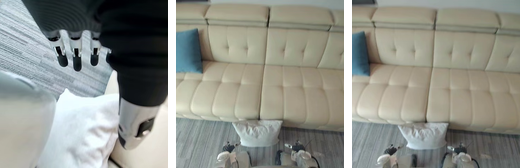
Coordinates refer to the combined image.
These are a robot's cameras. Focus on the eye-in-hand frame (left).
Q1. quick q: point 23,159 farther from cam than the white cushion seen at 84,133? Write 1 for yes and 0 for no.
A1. 0

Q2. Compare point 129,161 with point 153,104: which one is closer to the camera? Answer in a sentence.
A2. Point 153,104 is closer to the camera.

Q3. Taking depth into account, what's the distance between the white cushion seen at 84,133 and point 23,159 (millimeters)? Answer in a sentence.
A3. I get 133 millimetres.

